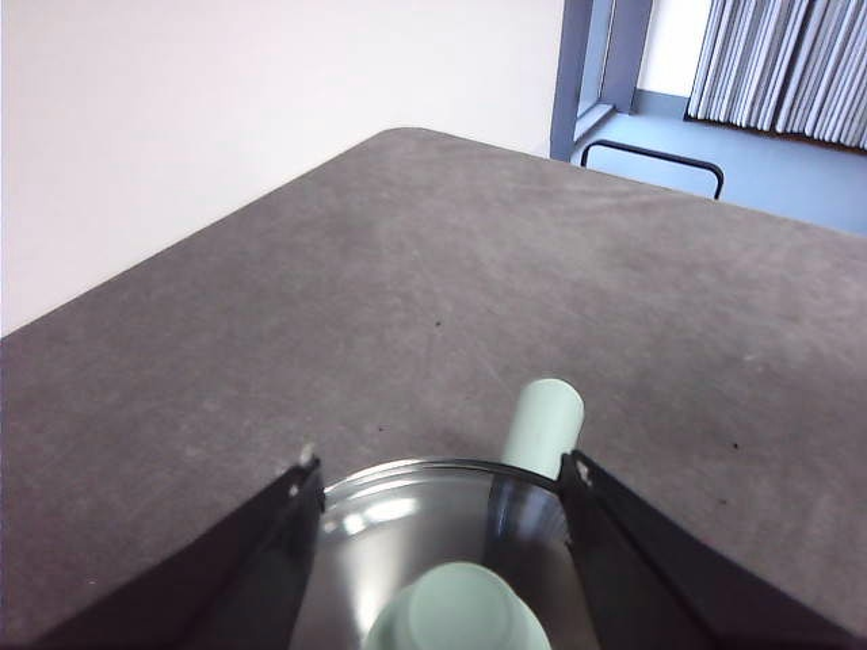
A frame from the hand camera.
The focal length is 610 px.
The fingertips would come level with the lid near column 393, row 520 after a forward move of 8.0cm.
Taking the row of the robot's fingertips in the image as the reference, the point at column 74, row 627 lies below it.
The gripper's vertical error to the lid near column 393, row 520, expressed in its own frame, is 8.1cm down.
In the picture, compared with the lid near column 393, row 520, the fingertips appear higher.
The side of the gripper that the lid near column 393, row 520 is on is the left.
